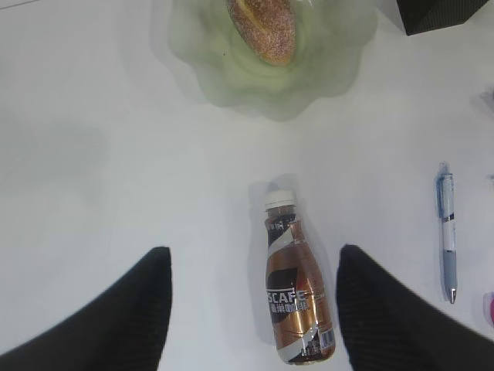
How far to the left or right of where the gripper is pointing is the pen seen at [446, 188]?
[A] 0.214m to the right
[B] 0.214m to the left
A
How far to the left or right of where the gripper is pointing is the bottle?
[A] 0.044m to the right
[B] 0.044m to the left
A
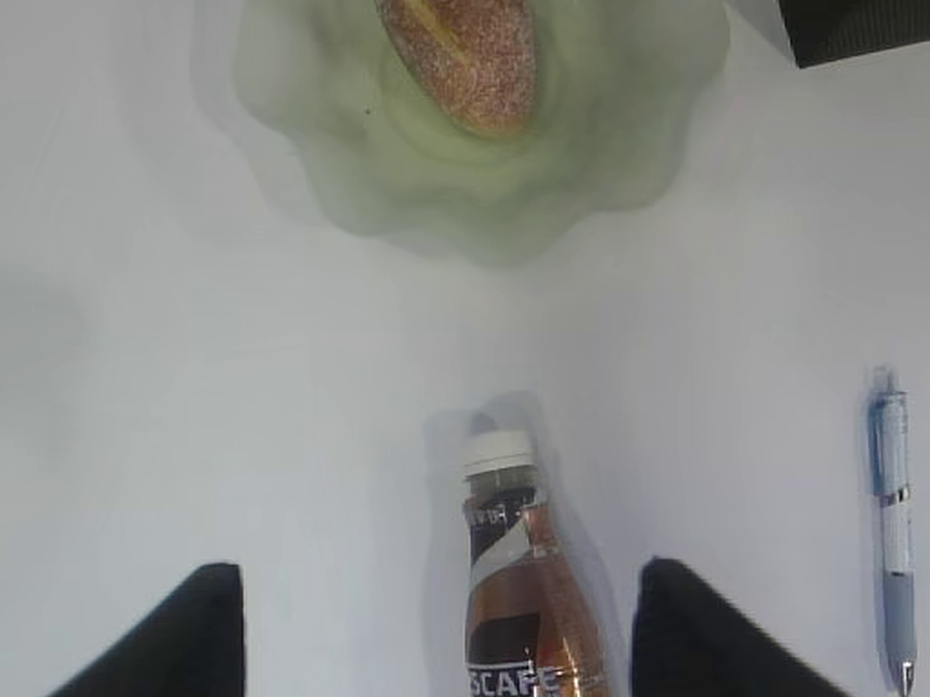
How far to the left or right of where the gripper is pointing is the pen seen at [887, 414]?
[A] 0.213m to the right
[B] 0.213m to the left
A
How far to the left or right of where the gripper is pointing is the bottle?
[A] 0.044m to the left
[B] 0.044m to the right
B
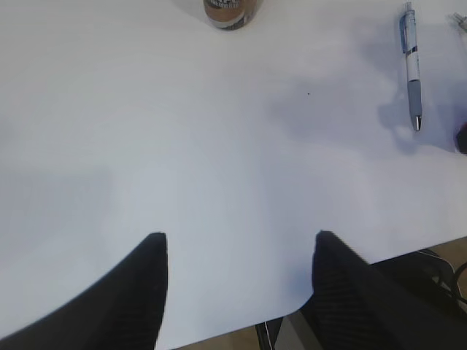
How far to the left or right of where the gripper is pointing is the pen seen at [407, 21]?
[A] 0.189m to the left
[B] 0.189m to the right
B
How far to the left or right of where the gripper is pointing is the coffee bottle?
0.009m to the left
